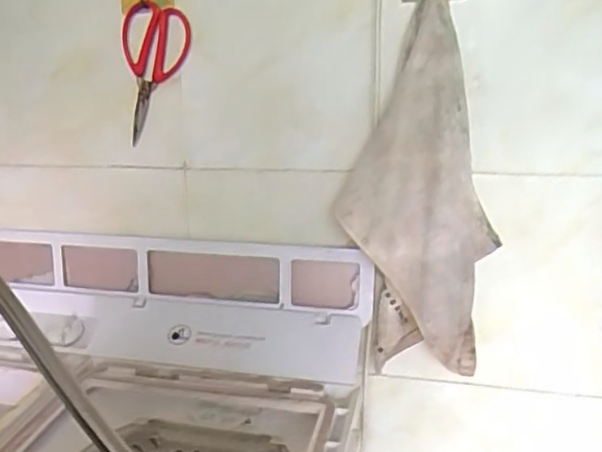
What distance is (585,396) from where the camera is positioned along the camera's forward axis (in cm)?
88.9

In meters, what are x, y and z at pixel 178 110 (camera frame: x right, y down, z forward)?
(-0.169, -0.157, 0.883)

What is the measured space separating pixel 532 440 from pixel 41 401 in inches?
26.67

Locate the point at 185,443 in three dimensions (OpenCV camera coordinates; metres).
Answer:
(-0.150, 0.280, 0.803)

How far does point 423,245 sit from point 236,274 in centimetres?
27.3

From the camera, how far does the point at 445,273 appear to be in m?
0.823

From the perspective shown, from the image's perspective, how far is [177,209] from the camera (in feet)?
3.138

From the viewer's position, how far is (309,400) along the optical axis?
78.2 cm

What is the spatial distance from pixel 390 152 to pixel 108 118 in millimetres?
455

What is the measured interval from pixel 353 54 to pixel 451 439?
565mm

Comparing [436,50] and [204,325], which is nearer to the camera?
[436,50]

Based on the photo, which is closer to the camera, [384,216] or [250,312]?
[384,216]

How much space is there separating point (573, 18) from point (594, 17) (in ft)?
0.074

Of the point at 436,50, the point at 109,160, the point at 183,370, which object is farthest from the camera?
the point at 109,160

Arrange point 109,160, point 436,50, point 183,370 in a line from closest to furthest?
point 436,50
point 183,370
point 109,160

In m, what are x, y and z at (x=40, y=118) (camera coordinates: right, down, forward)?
(-0.420, -0.171, 1.014)

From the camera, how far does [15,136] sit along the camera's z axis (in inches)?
39.50

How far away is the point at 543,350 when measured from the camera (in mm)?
896

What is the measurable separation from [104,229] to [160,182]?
0.142 m

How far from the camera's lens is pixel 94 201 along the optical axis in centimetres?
98.8

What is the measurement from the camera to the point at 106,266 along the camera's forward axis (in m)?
0.985

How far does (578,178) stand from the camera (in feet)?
2.701
